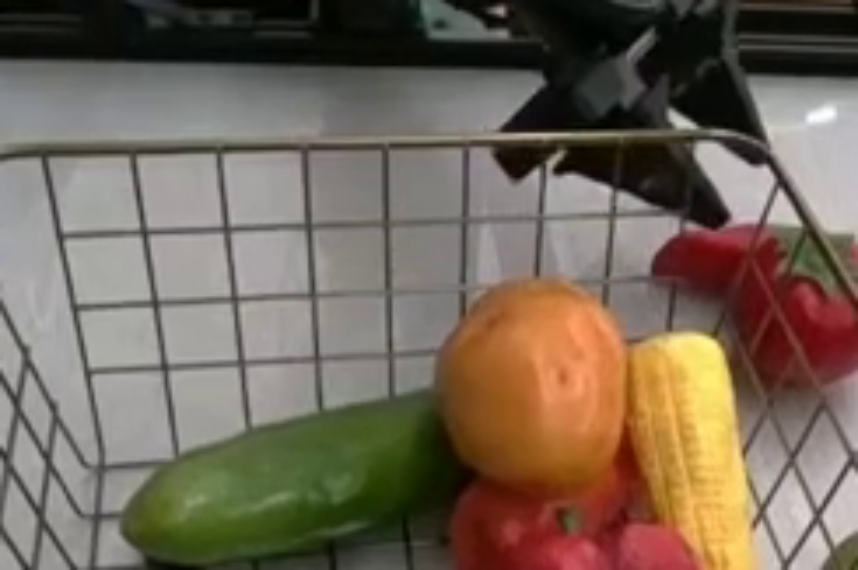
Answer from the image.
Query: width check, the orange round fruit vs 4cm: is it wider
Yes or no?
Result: Yes
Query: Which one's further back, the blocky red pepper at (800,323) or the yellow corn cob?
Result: The blocky red pepper.
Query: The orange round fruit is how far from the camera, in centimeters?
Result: 36.7cm or so.
